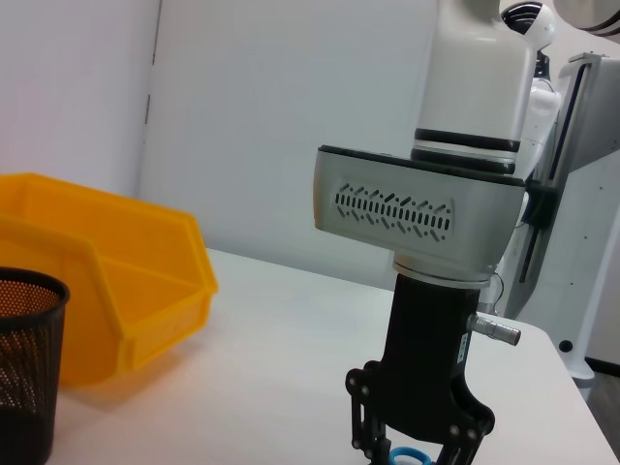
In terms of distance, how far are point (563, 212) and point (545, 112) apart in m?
0.36

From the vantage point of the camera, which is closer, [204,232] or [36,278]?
[36,278]

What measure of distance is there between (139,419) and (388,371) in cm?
19.9

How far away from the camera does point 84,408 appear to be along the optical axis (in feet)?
1.39

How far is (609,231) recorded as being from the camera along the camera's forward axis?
1982 mm

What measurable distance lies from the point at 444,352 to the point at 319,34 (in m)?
0.62

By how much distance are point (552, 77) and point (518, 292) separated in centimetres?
84.0

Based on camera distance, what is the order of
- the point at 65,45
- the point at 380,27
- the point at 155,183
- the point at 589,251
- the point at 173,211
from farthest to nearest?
the point at 589,251 → the point at 155,183 → the point at 380,27 → the point at 65,45 → the point at 173,211

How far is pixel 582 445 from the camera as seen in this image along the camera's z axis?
50.3 centimetres

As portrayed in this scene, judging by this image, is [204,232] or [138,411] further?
[204,232]

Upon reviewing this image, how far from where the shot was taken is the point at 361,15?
0.80 metres

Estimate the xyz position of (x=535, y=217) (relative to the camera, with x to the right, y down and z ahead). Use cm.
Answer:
(79.3, -6.1, 203.5)

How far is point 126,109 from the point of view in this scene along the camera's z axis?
82.5 cm

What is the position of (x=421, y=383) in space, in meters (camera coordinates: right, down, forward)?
(0.063, 0.079, 0.315)

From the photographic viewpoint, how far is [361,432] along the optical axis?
367mm

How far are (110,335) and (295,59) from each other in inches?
21.24

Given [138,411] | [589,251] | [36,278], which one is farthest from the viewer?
[589,251]

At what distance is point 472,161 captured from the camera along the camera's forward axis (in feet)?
0.94

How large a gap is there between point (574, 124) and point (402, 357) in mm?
1860

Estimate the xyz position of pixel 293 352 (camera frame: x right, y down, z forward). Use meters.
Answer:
(-0.010, 0.115, 0.580)

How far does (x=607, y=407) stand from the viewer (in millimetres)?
2262

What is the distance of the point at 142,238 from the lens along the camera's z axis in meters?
0.55
